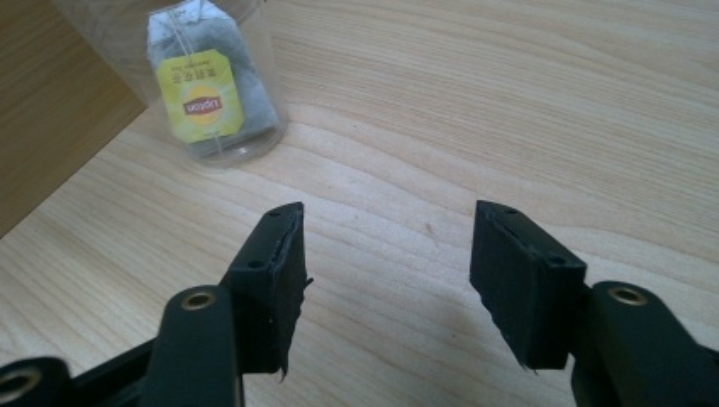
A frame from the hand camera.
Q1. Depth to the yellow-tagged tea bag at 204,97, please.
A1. The camera sees the yellow-tagged tea bag at 204,97 at a depth of 146 mm.

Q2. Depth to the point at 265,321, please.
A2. The camera sees the point at 265,321 at a depth of 68 mm.

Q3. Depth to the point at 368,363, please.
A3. The camera sees the point at 368,363 at a depth of 111 mm.

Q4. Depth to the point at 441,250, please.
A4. The camera sees the point at 441,250 at a depth of 129 mm.

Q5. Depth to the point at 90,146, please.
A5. The camera sees the point at 90,146 at a depth of 164 mm.

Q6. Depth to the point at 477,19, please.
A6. The camera sees the point at 477,19 at a depth of 200 mm.

